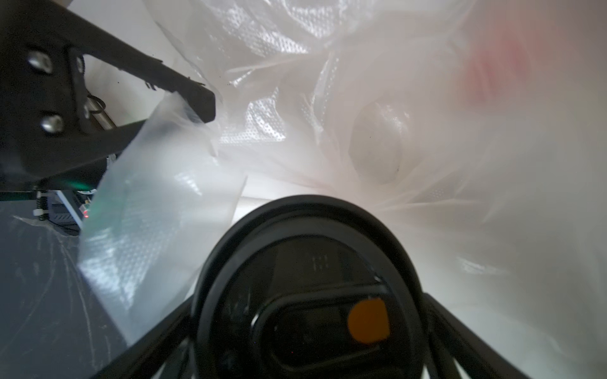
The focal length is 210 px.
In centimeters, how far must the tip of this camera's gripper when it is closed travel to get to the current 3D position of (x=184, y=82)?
12.5

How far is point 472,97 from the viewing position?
234mm

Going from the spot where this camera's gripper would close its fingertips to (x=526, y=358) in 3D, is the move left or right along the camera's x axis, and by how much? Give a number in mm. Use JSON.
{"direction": "right", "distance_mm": 217}

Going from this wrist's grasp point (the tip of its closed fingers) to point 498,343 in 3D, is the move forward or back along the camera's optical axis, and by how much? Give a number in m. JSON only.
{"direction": "forward", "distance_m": 0.121}

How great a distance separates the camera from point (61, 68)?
0.301 feet

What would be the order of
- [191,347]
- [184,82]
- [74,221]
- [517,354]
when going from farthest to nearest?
[74,221] → [517,354] → [184,82] → [191,347]

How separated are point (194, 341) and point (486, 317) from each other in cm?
27.6

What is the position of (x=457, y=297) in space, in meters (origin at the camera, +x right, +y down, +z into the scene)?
(0.158, 0.110, 0.224)

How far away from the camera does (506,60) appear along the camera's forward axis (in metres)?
0.231

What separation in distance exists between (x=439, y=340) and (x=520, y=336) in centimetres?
22.7

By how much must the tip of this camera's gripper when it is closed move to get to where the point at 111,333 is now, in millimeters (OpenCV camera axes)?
(-263, 133, 186)

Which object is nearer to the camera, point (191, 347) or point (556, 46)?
point (191, 347)

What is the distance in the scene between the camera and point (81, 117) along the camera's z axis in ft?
0.332

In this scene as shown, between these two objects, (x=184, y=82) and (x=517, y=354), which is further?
(x=517, y=354)

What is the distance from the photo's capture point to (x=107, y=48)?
3.61 inches

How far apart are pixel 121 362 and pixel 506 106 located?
1.114ft

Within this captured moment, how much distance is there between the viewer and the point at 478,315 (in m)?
0.220

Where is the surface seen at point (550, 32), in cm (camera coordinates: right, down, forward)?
(25.9, -15.4, 22.6)

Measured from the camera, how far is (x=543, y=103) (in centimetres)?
22.3

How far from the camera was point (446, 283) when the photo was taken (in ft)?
0.744

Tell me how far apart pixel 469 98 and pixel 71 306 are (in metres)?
0.563

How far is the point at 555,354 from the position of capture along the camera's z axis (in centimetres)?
20.8

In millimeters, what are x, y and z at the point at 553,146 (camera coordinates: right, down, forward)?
(254, -38, 220)

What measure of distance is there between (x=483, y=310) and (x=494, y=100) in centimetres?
20.9

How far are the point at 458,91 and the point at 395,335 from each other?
10.12 inches

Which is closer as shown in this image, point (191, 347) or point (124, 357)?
point (124, 357)

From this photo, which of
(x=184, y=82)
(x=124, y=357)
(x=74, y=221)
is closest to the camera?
(x=124, y=357)
